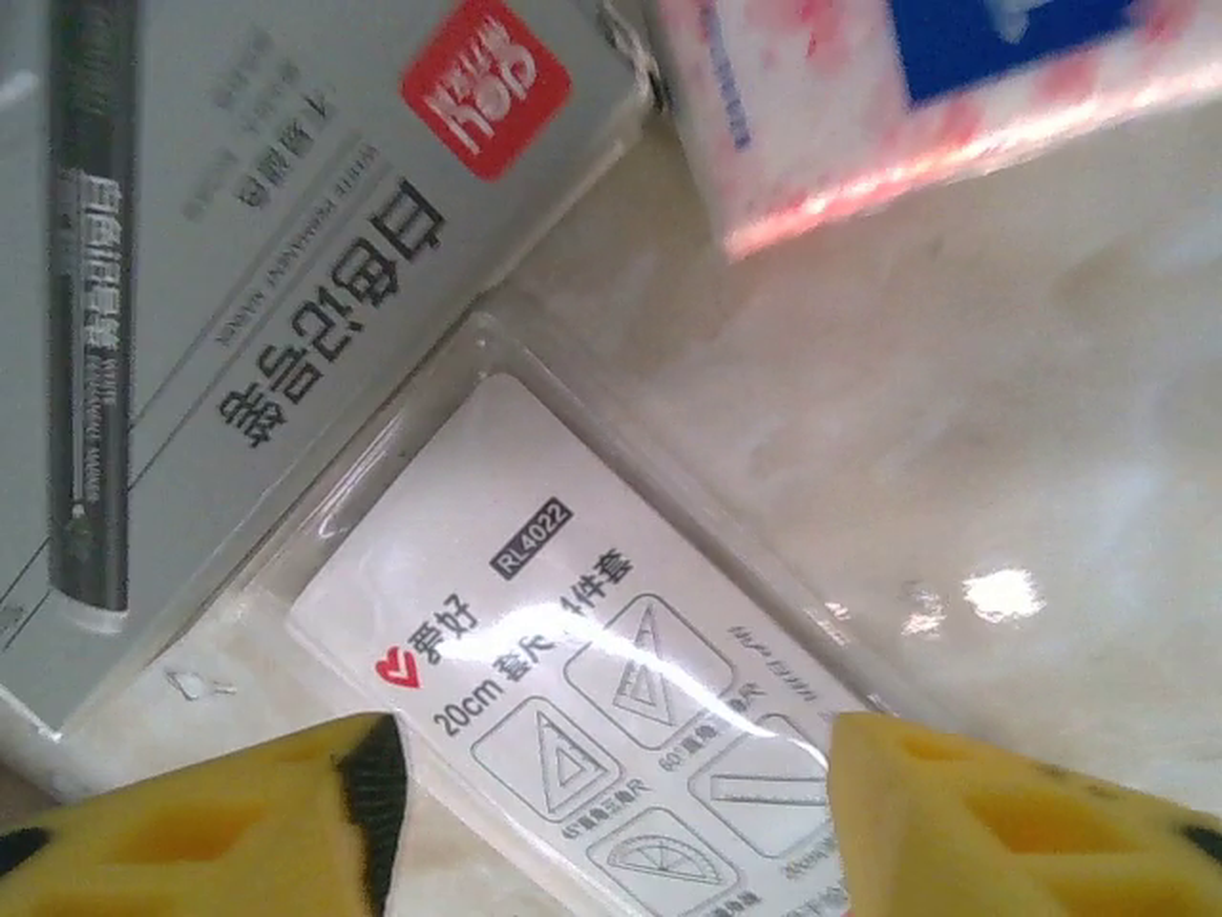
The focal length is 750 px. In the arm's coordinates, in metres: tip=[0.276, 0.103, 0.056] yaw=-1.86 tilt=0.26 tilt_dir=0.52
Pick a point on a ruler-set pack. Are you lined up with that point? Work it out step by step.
Ruler-set pack: pixel (573, 631)
Going straight down, the gripper lands at: (663, 585)
Error right in the image ≈ -0.018 m
Error up in the image ≈ -0.010 m
Image right, in the arm's axes = (cos(yaw), sin(yaw)) = (cos(-1.86), sin(-1.86)) = (-0.285, -0.958)
Image up, in the arm's axes = (-sin(yaw), cos(yaw)) = (0.958, -0.285)
Move = error right × image right + error up × image up = -0.018 × (-0.285, -0.958) + (-0.010) × (0.958, -0.285) = (-0.004, 0.020) m
New position = tip + move = (0.276, 0.103) + (-0.004, 0.020) = (0.272, 0.123) m
Length of the move = √((-0.004)² + 0.020²) = 0.02040 m
Lined up (within 0.02 m)? 0.02040 ≥ 0.02, so no
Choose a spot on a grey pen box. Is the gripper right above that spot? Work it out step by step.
Grey pen box: pixel (251, 287)
Going straight down, the gripper lands at: (663, 585)
Error right in the image ≈ -0.053 m
Error up in the image ≈ 0.055 m
Image right, in the arm's axes = (cos(yaw), sin(yaw)) = (cos(-1.86), sin(-1.86)) = (-0.285, -0.958)
Image up, in the arm's axes = (-sin(yaw), cos(yaw)) = (0.958, -0.285)
Move = error right × image right + error up × image up = -0.053 × (-0.285, -0.958) + 0.055 × (0.958, -0.285) = (0.068, 0.035) m
New position = tip + move = (0.276, 0.103) + (0.068, 0.035) = (0.344, 0.138) m
Length of the move = √(0.068² + 0.035²) = 0.076 m
Lined up (within 0.02 m)? 0.076 ≥ 0.02, so no
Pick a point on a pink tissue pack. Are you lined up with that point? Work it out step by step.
Pink tissue pack: pixel (919, 96)
Going straight down, the gripper lands at: (663, 585)
Error right in the image ≈ 0.032 m
Error up in the image ≈ 0.077 m
Image right, in the arm's axes = (cos(yaw), sin(yaw)) = (cos(-1.86), sin(-1.86)) = (-0.285, -0.958)
Image up, in the arm's axes = (-sin(yaw), cos(yaw)) = (0.958, -0.285)
Move = error right × image right + error up × image up = 0.032 × (-0.285, -0.958) + 0.077 × (0.958, -0.285) = (0.065, -0.053) m
New position = tip + move = (0.276, 0.103) + (0.065, -0.053) = (0.341, 0.050) m
Length of the move = √(0.065² + (-0.053)²) = 0.084 m
Lined up (within 0.02 m)? 0.084 ≥ 0.02, so no
